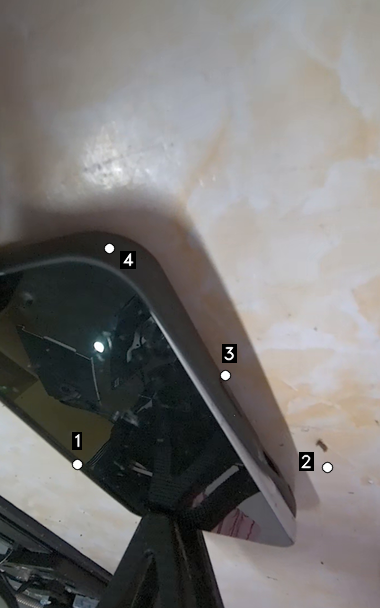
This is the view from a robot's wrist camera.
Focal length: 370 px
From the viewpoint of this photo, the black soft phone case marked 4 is 3 inches away.
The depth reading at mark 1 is 6 inches.
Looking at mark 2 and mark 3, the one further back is mark 2.
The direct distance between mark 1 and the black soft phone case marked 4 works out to 4 inches.
